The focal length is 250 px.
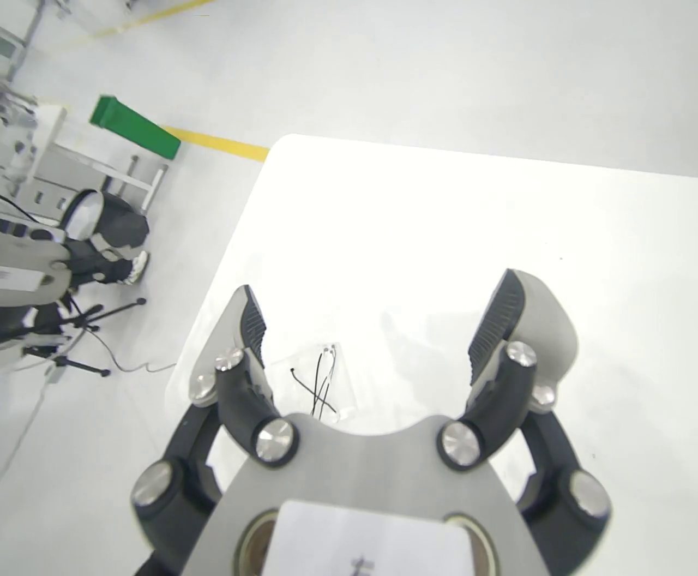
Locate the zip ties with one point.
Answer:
[321, 382]

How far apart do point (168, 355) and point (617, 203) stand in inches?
83.97

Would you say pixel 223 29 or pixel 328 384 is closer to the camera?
pixel 328 384

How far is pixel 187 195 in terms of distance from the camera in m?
1.868

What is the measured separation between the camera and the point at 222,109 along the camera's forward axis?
1902mm

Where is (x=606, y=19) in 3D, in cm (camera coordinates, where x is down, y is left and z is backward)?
(-92.5, -87.4, -88.7)

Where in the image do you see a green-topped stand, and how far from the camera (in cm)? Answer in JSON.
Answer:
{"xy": [136, 129], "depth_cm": 183.5}

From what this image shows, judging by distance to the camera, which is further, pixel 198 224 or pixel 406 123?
pixel 198 224

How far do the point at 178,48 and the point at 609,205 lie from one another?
3.788m

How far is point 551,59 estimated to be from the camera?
944 millimetres

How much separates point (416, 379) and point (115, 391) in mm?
2505

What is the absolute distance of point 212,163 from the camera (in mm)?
1811

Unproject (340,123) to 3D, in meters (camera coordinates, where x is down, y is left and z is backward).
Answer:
(-0.820, 0.165, -1.356)

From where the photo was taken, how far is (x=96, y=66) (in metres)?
3.270

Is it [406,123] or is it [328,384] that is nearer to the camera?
[328,384]

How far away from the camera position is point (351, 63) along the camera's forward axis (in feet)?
4.642

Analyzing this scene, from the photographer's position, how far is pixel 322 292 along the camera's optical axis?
36.2 centimetres

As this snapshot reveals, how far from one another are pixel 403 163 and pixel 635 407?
0.350m

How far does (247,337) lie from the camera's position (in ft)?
0.302
